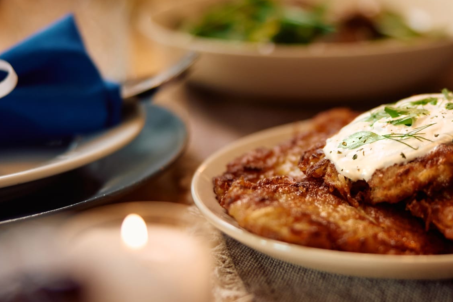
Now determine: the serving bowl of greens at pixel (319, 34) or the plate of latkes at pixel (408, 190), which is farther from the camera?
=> The serving bowl of greens
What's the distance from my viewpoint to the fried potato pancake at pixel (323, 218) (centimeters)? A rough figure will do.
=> 50 cm
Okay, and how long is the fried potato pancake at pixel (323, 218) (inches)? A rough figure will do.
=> 4 in
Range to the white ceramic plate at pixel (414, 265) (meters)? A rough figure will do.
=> 0.46 m
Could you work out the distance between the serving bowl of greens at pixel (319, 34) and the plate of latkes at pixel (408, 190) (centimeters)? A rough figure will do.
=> 34 cm
